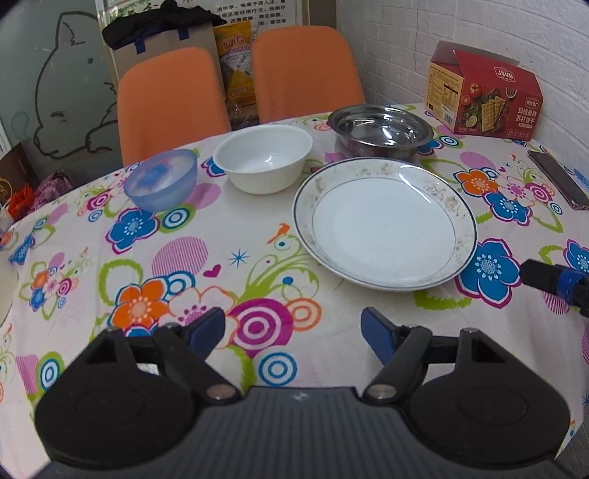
How far does the camera sit from the surface at (203, 230)? A rough figure will do. Tell me briefly. Answer: Approximately 27 centimetres.
What is the depth value of the steel bowl? A rough figure will do. Tell me briefly. If it isn't there, say "NOT_FOUND". Answer: Depth: 35 centimetres.
Tell me how far into the scene the blue bowl sits, measured from the camera. A rough figure will do. Tell me briefly. If it isn't there, say "NOT_FOUND". Answer: Approximately 31 centimetres.
Where in the image can you see the cracker box? If it isn't there, say "NOT_FOUND". Answer: (482, 96)
Let me know whether the white bowl is farther from the camera than 80 centimetres. If it isn't there, say "NOT_FOUND". Answer: no
